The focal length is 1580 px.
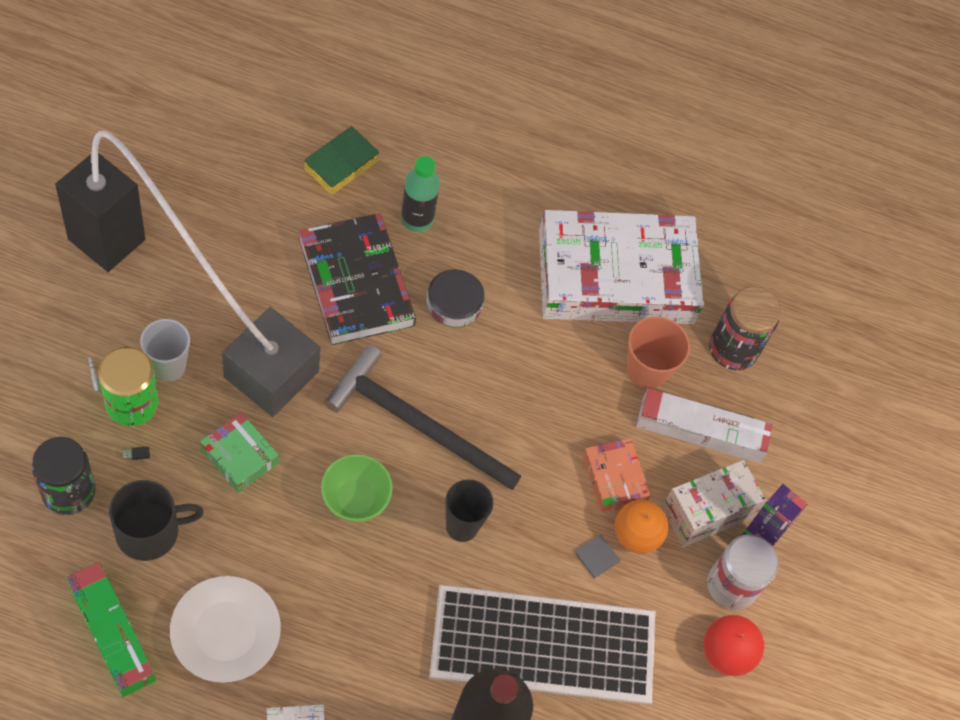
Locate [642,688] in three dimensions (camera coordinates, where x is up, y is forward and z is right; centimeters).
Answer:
(-44.2, 212.8, 21.9)

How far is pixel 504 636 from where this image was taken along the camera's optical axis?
2.139 metres

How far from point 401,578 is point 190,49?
3.095 feet

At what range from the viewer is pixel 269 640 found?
2103 mm

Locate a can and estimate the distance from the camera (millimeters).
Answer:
(742, 572), 2119 millimeters

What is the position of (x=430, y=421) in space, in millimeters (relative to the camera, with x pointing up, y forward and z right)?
(-88, 2259, -71)

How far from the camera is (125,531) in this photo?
2.157 meters

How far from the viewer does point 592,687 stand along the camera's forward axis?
2120 mm

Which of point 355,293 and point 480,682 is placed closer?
point 480,682

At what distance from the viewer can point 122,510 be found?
7.068ft

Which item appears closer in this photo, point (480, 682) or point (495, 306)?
point (480, 682)

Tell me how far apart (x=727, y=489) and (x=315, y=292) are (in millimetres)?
672

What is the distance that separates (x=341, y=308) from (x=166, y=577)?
469 mm

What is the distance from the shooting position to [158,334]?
224.0 cm

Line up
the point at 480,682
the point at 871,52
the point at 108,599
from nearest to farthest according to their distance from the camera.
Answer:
the point at 480,682, the point at 108,599, the point at 871,52

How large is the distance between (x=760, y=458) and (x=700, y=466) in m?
0.088

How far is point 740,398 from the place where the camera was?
2.362 meters

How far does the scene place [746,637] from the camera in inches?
83.27

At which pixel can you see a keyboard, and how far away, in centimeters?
(545, 643), 214.0 centimeters
